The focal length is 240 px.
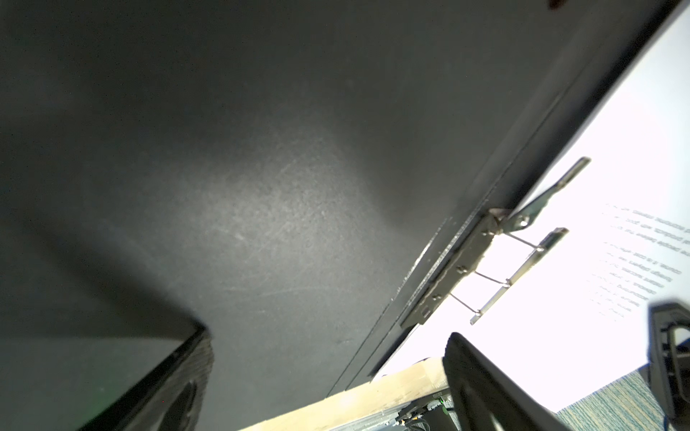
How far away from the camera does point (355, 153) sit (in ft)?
0.22

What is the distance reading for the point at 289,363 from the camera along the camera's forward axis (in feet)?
0.46

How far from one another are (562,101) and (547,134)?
0.49 inches

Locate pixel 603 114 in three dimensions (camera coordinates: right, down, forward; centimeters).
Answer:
(10.3, -3.5, 9.2)

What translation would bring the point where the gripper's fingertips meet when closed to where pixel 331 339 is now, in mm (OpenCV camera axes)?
(-2, 19, 46)

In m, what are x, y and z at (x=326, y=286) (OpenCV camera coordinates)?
(-0.004, 0.030, 0.104)

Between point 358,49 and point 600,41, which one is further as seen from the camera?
point 600,41

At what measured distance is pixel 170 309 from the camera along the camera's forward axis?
7.9 centimetres

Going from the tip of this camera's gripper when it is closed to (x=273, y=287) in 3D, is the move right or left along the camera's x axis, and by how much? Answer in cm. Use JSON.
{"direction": "left", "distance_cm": 2.3}

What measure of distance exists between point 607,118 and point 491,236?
59 millimetres

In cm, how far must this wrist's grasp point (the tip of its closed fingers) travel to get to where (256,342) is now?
4.0

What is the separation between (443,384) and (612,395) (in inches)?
17.08

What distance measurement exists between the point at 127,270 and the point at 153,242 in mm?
11

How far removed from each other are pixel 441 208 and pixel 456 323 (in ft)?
0.47

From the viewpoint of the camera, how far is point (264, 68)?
1.87 inches

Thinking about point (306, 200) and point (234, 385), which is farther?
point (234, 385)

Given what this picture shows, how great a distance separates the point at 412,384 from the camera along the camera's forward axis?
35.2 cm

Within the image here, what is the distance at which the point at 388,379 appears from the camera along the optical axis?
26.8 cm

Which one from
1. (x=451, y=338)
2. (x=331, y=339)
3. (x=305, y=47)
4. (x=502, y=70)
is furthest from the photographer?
(x=331, y=339)

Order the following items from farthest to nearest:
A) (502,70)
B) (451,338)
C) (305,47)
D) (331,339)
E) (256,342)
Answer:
(331,339) > (256,342) > (451,338) > (502,70) > (305,47)

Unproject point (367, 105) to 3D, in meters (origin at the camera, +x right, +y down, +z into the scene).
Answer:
(0.008, -0.025, 0.060)

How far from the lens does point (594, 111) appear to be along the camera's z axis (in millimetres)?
93

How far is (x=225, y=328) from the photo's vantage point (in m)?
0.10

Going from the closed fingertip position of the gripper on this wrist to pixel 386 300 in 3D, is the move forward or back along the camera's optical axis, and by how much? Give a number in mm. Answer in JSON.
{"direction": "forward", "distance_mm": 41}

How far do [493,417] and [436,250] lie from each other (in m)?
0.06

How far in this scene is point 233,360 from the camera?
113 mm
